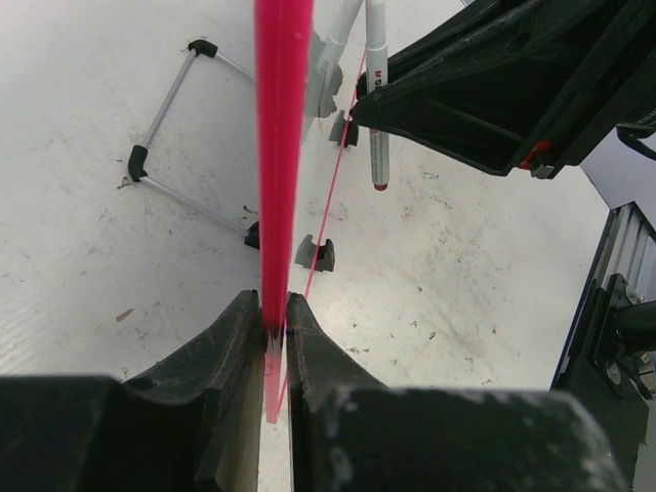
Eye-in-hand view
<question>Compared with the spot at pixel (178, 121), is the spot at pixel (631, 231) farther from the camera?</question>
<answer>yes</answer>
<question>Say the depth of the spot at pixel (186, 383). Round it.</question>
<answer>3 inches</answer>
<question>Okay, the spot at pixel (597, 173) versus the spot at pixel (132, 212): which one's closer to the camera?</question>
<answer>the spot at pixel (132, 212)</answer>
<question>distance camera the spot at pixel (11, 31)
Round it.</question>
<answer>11 inches</answer>
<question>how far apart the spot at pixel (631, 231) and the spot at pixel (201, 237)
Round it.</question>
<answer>31 inches</answer>
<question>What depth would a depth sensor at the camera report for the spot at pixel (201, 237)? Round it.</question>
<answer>12 inches</answer>
